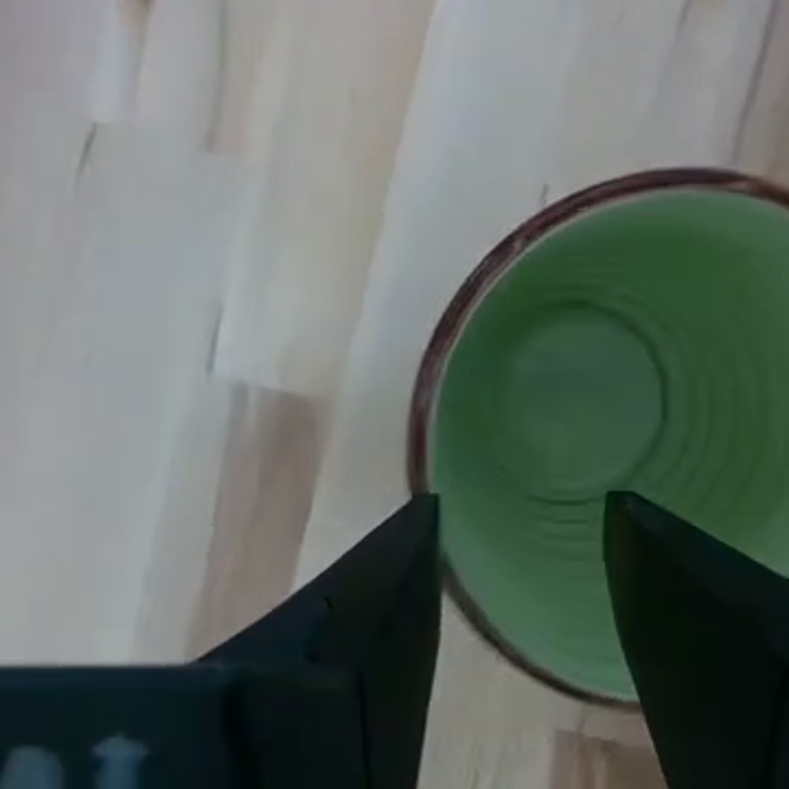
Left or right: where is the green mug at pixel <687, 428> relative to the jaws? right
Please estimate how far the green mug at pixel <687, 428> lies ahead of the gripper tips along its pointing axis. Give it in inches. 3.1 inches
